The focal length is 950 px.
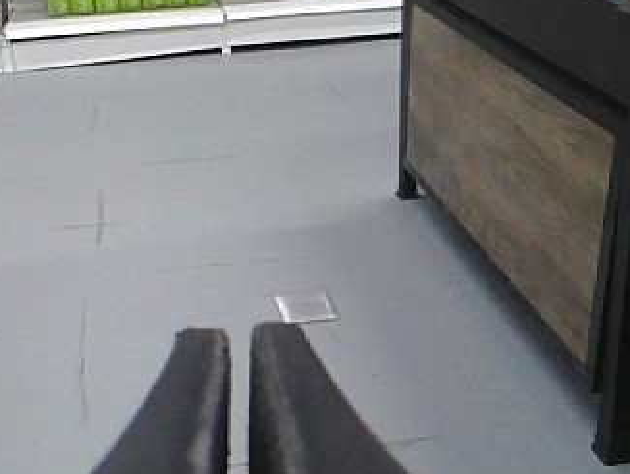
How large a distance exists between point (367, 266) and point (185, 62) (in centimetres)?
193.7

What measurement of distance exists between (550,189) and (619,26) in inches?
17.72

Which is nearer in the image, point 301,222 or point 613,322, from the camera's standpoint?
point 613,322

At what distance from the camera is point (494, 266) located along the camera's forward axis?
1971 millimetres

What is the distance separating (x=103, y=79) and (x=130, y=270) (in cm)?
166.1

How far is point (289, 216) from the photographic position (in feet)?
8.205

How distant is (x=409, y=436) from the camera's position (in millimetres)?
1682

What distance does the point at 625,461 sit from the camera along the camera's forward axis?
1599mm

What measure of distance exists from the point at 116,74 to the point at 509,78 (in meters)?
2.335

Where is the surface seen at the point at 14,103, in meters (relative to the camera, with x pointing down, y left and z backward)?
(-0.496, 1.115, -3.447)

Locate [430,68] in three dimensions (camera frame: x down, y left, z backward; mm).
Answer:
(-389, -265, -2205)

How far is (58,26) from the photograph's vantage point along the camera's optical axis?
386.8cm

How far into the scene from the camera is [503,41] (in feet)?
5.781

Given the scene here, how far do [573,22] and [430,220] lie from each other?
3.642ft

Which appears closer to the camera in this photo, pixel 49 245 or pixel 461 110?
pixel 461 110

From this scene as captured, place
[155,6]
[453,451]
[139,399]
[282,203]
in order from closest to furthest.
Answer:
[453,451] < [139,399] < [282,203] < [155,6]

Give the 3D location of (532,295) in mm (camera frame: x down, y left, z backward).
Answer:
(104, -393, -1801)

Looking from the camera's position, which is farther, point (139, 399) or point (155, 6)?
point (155, 6)

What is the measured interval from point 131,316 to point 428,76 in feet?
2.867

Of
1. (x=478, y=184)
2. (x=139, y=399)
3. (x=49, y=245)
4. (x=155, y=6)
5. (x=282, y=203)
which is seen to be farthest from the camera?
(x=155, y=6)

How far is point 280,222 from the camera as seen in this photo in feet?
8.089

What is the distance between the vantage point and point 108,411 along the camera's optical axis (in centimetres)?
175.3

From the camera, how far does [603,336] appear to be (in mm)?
1548
